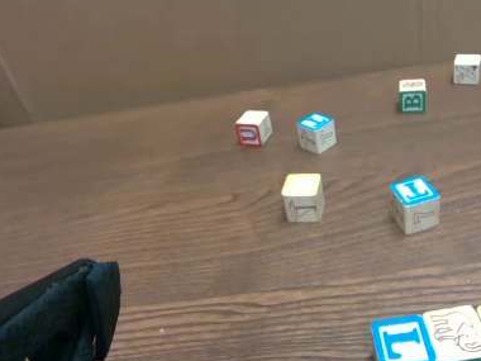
The hand is nearer to either the green-faced cube at (412, 86) or the butterfly cube at (415, 199), and that one is the butterfly cube.
The fingertips would draw level with the red-faced cube at (255, 131) after a forward move of 345 mm.
Measured sideways from the fingers, the position of the red-faced cube at (255, 131) is 54 mm left.
